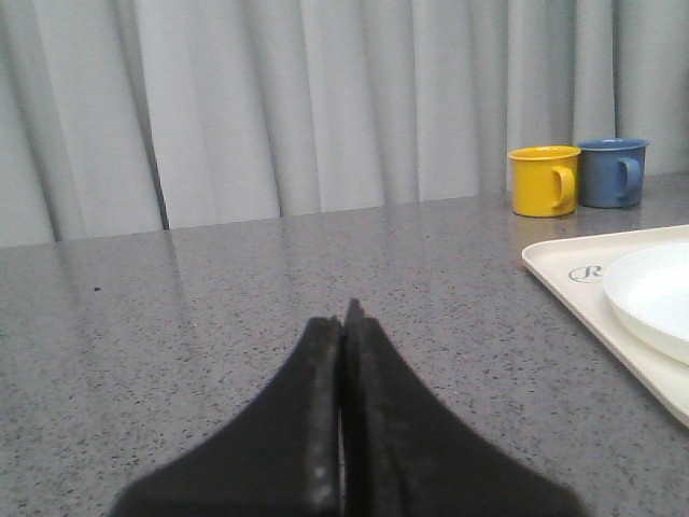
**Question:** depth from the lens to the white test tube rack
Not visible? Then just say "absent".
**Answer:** absent

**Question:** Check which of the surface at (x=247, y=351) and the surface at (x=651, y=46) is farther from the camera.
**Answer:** The surface at (x=651, y=46).

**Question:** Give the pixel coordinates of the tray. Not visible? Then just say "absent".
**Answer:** (x=570, y=282)

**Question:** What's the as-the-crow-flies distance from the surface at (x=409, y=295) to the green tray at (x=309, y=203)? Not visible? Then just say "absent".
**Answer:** absent

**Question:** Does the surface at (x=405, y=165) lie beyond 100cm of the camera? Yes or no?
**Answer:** No.

